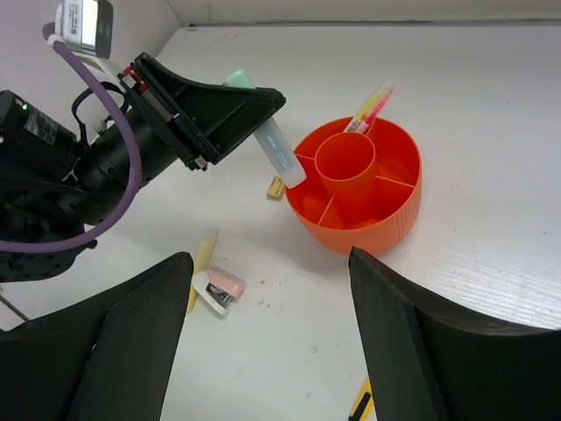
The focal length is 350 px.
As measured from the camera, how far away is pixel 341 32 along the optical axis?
0.632 m

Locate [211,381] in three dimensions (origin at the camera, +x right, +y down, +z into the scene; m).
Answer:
(-0.084, 0.201, 0.411)

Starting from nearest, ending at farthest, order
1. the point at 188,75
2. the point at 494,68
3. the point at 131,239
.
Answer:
the point at 494,68
the point at 131,239
the point at 188,75

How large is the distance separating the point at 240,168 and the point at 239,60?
27.5cm

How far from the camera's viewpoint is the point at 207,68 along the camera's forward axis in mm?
718

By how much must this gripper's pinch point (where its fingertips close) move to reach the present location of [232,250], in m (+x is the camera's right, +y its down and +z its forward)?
(-0.064, 0.033, 0.339)

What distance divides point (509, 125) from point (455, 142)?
6.7 cm

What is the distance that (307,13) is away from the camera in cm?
67.9

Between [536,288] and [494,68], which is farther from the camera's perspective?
[494,68]

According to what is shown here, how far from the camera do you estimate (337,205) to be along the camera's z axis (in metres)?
0.374

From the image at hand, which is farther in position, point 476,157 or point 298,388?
point 476,157

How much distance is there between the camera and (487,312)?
1.145ft

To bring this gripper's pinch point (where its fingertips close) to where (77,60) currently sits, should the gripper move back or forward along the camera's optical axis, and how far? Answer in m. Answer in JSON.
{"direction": "forward", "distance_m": 0.071}

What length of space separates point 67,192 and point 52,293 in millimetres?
399

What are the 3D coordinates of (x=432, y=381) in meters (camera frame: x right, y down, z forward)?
(0.029, 0.033, 0.067)

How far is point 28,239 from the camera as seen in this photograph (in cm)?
27.1

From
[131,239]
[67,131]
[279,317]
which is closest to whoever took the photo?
[67,131]

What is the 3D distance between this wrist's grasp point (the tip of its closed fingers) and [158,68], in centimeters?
19.5

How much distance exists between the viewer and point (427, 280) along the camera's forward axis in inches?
15.07

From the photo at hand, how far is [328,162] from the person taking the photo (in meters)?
0.383

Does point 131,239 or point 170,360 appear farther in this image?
point 131,239

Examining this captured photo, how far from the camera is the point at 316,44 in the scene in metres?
0.640

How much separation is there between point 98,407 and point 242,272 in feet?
1.293

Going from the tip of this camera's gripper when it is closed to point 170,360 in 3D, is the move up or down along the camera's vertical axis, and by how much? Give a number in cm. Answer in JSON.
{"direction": "down", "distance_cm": 3.2}

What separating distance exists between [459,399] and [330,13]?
2.385 ft

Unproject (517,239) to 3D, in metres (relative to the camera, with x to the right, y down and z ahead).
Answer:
(0.255, 0.028, 0.372)

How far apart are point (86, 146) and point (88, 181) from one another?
0.028 meters
